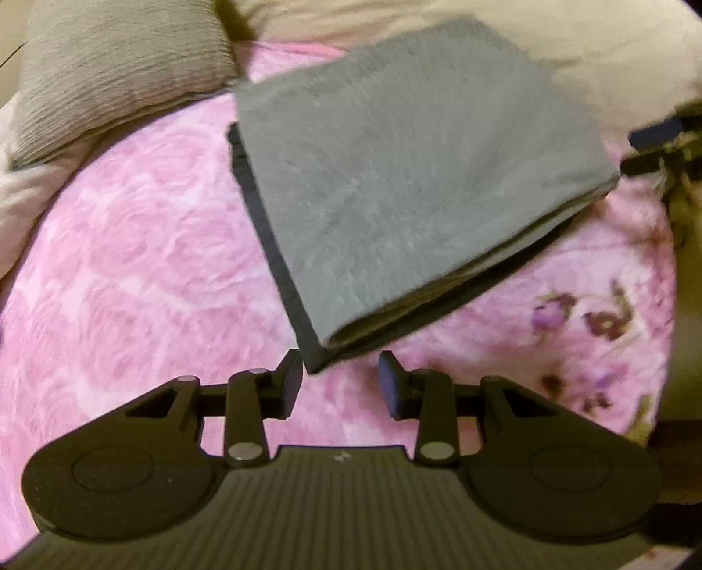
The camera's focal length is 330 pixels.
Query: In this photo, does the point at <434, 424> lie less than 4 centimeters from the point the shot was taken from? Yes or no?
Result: No
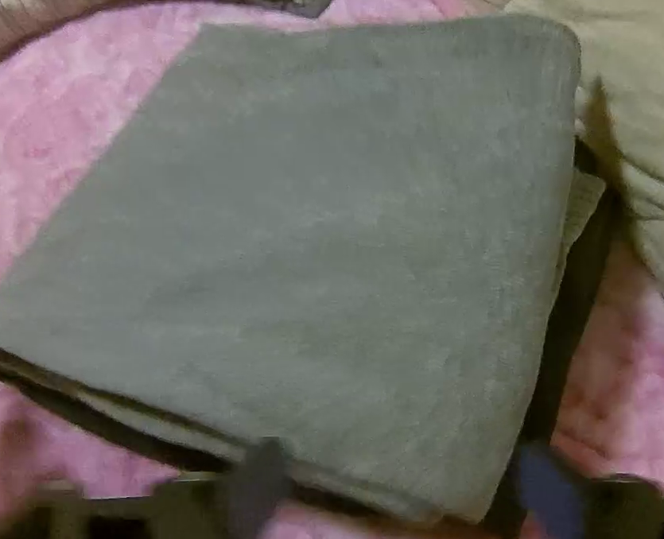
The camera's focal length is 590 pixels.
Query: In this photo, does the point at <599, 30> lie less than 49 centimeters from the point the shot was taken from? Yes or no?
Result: Yes
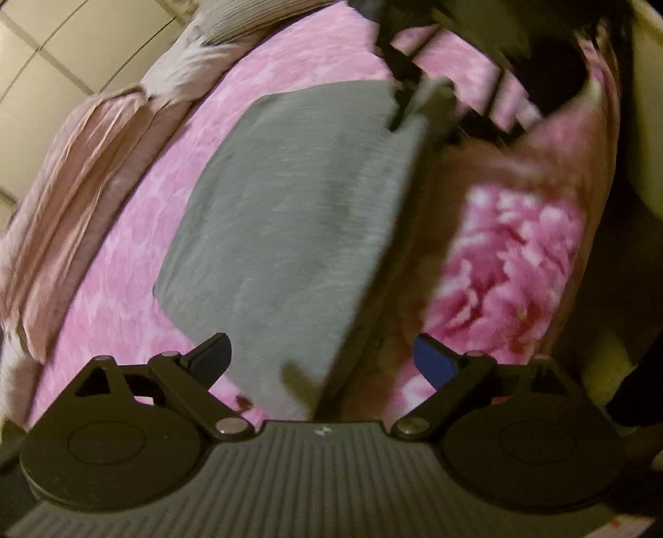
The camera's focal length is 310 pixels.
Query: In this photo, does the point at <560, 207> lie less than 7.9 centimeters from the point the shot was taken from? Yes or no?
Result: No
